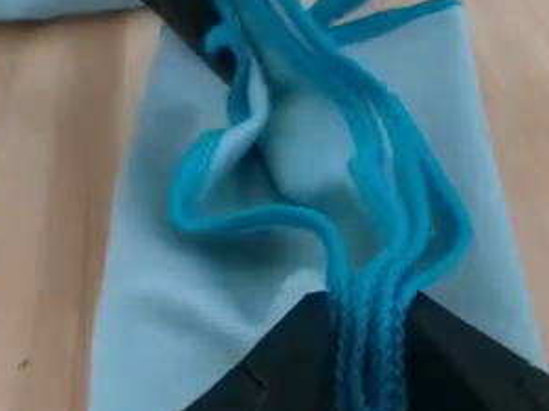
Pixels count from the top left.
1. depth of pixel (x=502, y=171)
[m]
0.188
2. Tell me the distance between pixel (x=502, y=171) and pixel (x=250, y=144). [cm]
8.3
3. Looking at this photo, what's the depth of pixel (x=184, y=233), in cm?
16.9
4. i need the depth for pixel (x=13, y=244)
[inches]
7.7
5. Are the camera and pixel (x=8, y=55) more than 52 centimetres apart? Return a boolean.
False
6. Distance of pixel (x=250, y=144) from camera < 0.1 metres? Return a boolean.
False
